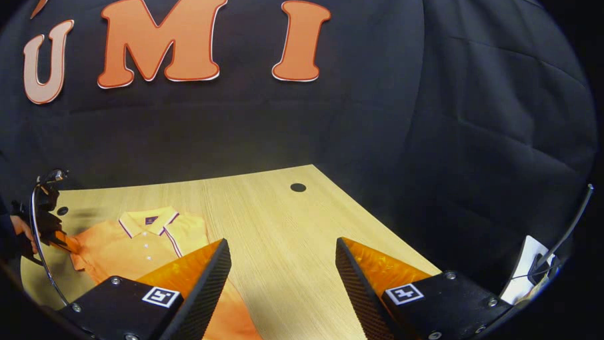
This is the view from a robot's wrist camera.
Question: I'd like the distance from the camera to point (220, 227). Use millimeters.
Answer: about 477 millimeters

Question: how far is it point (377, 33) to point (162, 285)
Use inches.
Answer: about 33.2 inches

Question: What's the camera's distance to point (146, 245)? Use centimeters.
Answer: about 35.6 centimeters

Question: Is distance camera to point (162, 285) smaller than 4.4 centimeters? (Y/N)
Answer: N

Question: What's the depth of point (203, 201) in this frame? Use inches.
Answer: about 22.1 inches

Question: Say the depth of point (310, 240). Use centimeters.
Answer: about 47.8 centimeters

